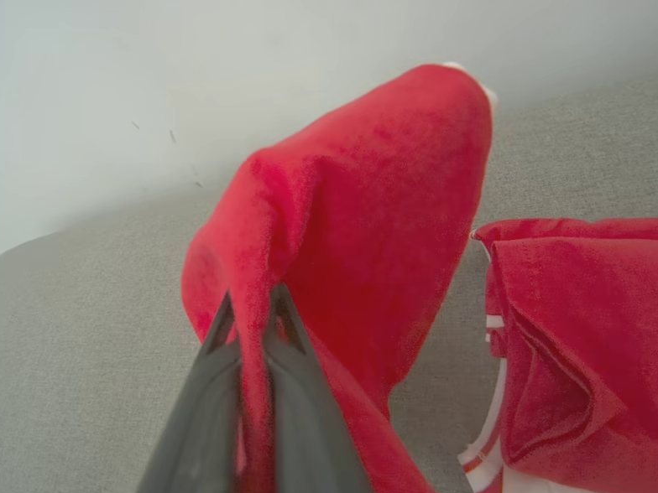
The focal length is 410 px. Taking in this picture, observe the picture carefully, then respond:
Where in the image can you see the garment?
(357, 214)

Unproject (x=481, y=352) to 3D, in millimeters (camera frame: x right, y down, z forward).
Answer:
(84, 59, 237)

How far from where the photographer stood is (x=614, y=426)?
0.162 m

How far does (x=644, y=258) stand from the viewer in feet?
0.601

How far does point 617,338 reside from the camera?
0.173 meters

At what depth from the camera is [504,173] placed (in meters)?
0.309

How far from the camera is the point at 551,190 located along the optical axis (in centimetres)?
28.4

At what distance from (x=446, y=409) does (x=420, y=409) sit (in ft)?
0.047

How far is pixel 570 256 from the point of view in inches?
7.69

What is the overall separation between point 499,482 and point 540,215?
0.164 meters

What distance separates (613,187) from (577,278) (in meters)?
0.110

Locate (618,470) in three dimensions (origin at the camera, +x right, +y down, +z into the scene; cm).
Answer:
(10.7, 8.4, 15.7)

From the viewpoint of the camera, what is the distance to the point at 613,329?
0.573ft

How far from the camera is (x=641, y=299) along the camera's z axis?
174mm
